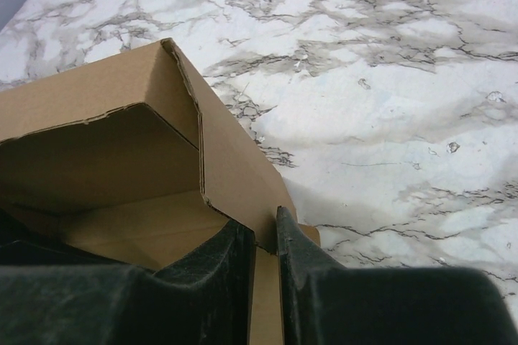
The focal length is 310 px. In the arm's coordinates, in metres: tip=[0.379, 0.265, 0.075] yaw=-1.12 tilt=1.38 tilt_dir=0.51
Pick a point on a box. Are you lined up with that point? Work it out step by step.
Box: pixel (116, 158)
Going straight down, the gripper lands at: (265, 214)
Offset right in the picture ~ -0.080 m
Offset up in the picture ~ 0.034 m
Picture right, in the arm's axes = (cos(yaw), sin(yaw)) = (cos(-1.12), sin(-1.12)) = (0.436, -0.900)
Picture up, in the arm's axes = (-sin(yaw), cos(yaw)) = (0.900, 0.436)
Move = offset right * picture right + offset up * picture up = -0.080 * (0.436, -0.900) + 0.034 * (0.900, 0.436) = (-0.004, 0.087) m
Goal = tip + move = (0.379, 0.265) + (-0.004, 0.087) = (0.375, 0.352) m
Distance to move = sqrt((-0.004)**2 + 0.087**2) = 0.087 m
Lined up (within 0.02 m)? 0.087 >= 0.02, so no
